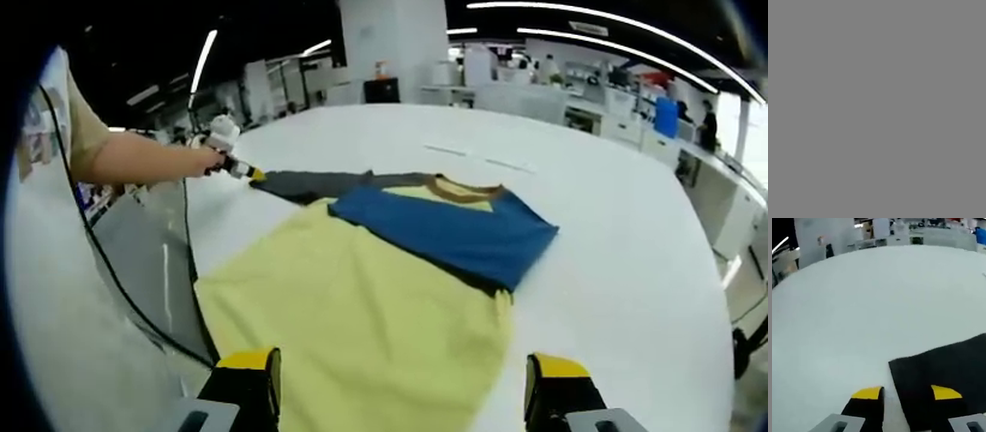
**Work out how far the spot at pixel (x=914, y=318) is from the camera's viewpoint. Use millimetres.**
roughly 196 millimeters

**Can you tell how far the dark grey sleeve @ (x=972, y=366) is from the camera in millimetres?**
roughly 114 millimeters

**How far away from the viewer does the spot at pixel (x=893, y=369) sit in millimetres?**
roughly 140 millimeters

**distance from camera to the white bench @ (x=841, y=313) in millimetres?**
roughly 248 millimeters

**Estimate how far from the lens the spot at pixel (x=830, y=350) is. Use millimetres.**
roughly 184 millimeters

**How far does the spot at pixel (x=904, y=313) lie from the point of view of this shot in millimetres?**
roughly 208 millimeters

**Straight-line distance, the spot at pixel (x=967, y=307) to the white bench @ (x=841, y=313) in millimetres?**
roughly 246 millimeters

